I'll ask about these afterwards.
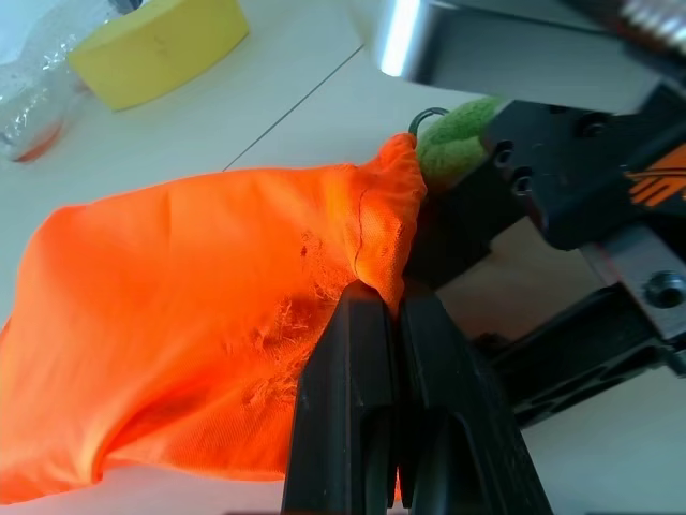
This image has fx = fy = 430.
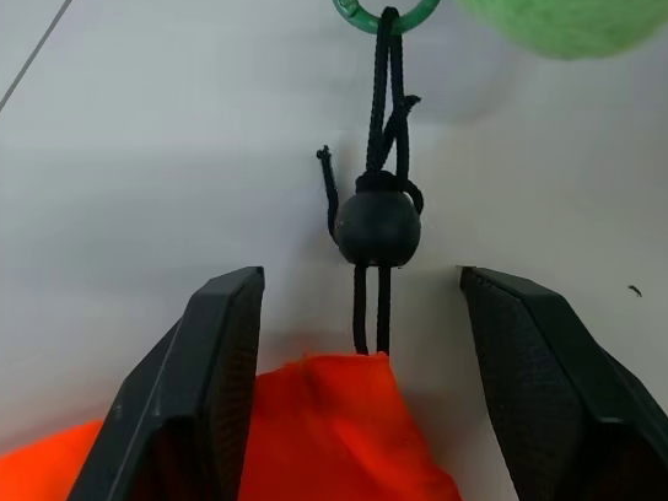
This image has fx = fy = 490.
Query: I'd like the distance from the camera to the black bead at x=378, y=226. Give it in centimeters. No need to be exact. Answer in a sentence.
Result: In this image, the depth of the black bead at x=378, y=226 is roughly 9 cm.
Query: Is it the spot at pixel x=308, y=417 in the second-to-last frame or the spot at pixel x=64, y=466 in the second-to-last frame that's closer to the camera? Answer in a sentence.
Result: Between the spot at pixel x=308, y=417 in the second-to-last frame and the spot at pixel x=64, y=466 in the second-to-last frame, the one more in the foreground is the spot at pixel x=308, y=417 in the second-to-last frame.
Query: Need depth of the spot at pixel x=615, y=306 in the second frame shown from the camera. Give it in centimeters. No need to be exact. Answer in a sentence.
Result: The estimated depth of the spot at pixel x=615, y=306 in the second frame shown from the camera is 10 cm.
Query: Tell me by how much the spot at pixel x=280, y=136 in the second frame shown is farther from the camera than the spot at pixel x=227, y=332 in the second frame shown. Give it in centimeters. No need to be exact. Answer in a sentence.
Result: From the viewpoint, the spot at pixel x=280, y=136 in the second frame shown is farther than the spot at pixel x=227, y=332 in the second frame shown by approximately 5 cm.
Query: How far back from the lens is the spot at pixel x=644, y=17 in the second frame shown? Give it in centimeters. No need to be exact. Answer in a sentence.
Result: The estimated depth of the spot at pixel x=644, y=17 in the second frame shown from the camera is 7 cm.
